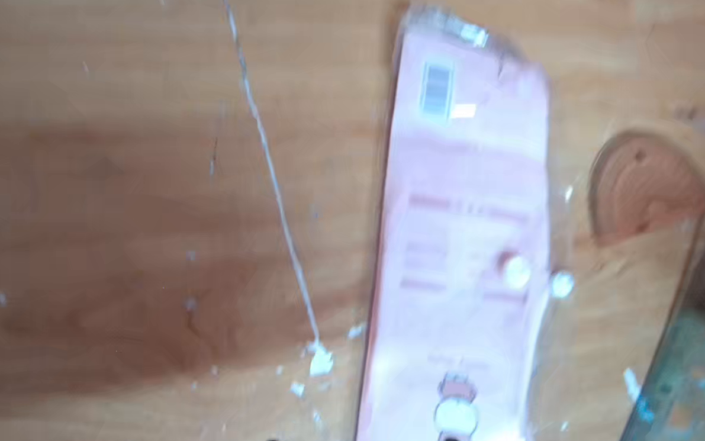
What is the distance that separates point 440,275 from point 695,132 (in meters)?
0.214

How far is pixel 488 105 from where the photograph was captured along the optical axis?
8.24 inches

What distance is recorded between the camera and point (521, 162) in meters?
0.209

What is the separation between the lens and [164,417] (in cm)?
15.1

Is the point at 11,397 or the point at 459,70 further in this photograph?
the point at 459,70

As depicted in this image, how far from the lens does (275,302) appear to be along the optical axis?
170 mm

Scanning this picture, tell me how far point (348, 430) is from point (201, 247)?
9.6 cm

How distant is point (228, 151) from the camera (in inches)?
7.01

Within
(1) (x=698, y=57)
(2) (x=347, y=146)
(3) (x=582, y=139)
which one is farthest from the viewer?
(1) (x=698, y=57)

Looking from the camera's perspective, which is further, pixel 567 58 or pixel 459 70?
pixel 567 58

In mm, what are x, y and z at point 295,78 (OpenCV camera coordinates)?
(-27, -63, 194)

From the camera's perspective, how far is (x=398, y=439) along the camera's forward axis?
169 millimetres

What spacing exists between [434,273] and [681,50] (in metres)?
0.243

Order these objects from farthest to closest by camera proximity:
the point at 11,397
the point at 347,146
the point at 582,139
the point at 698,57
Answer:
1. the point at 698,57
2. the point at 582,139
3. the point at 347,146
4. the point at 11,397

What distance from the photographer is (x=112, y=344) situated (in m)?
0.152

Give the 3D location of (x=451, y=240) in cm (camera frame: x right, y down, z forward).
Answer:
(4.8, 0.9, 19.2)

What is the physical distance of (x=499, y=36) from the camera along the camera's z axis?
233 mm

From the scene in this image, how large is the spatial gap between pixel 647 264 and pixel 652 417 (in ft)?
0.257

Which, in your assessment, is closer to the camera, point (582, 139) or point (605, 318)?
point (605, 318)

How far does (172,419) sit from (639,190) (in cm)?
27.2

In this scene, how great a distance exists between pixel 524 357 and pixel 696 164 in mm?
183

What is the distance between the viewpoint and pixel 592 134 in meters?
0.237

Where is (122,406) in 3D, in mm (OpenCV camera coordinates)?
(-87, 66, 149)
